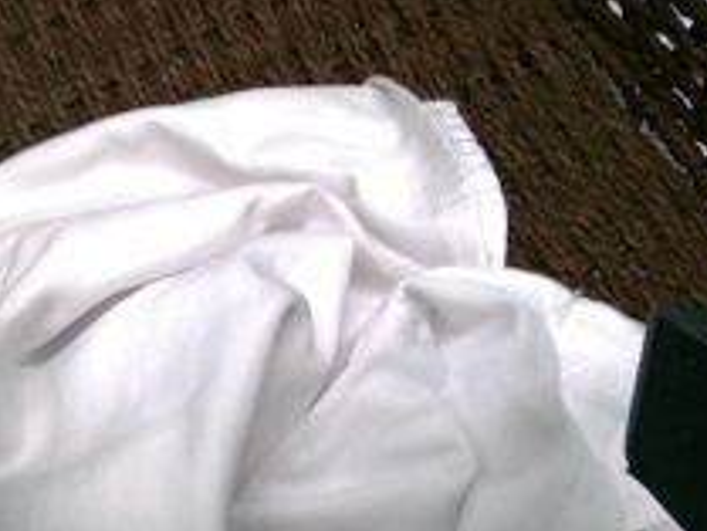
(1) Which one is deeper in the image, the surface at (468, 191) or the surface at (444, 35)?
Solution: The surface at (444, 35).
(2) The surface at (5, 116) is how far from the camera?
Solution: 192 millimetres.
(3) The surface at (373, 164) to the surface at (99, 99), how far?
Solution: 78 millimetres.
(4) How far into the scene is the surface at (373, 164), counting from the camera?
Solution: 184 millimetres.
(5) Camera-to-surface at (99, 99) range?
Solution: 196 millimetres.
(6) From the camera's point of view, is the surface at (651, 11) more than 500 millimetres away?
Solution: No.
